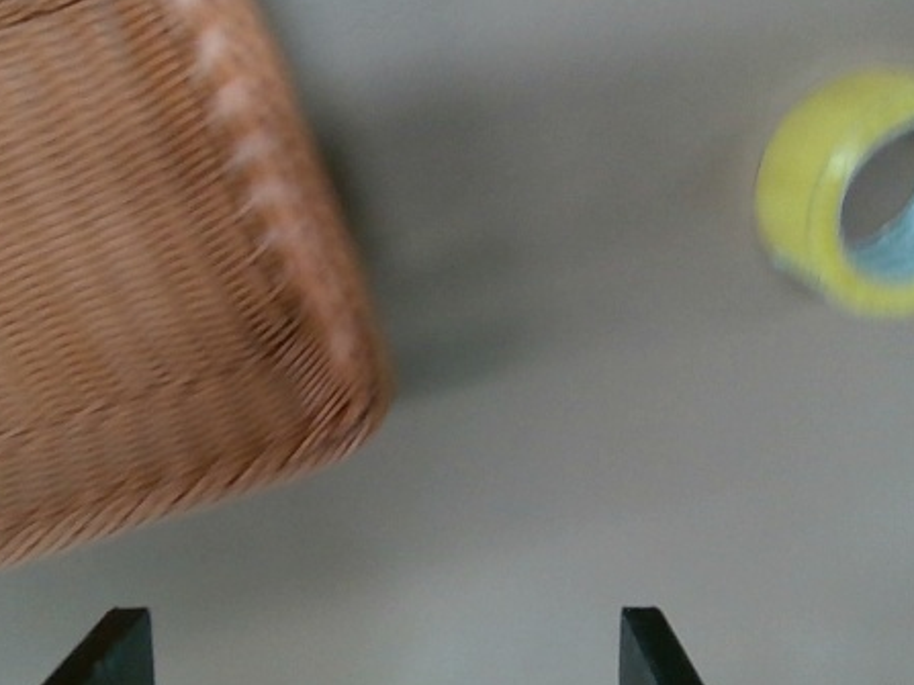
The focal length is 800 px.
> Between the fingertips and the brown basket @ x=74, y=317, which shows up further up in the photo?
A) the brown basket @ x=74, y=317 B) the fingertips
A
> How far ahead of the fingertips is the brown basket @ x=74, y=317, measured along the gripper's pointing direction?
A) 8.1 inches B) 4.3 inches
A
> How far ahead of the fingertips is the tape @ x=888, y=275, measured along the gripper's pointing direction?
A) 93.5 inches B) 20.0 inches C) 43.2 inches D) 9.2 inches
D
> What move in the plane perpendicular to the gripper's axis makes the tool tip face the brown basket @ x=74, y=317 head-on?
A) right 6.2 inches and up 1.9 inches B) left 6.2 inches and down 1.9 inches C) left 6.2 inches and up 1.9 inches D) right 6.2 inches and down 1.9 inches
C
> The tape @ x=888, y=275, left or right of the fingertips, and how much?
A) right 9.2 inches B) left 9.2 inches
A
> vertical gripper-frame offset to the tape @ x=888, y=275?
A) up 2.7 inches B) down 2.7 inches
A
